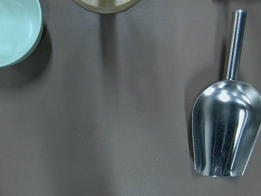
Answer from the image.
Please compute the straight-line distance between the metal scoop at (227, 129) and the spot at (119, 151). Around 6.3 inches.
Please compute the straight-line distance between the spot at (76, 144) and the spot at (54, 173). Around 2.2 inches.
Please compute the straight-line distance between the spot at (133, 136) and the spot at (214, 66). Around 6.5 inches.
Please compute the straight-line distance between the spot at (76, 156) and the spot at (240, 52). Around 11.0 inches.
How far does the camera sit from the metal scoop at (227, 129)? Maybe 14.1 inches.
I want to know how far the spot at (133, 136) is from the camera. It's roughly 15.1 inches from the lens.
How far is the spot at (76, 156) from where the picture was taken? Its depth is about 14.9 inches.
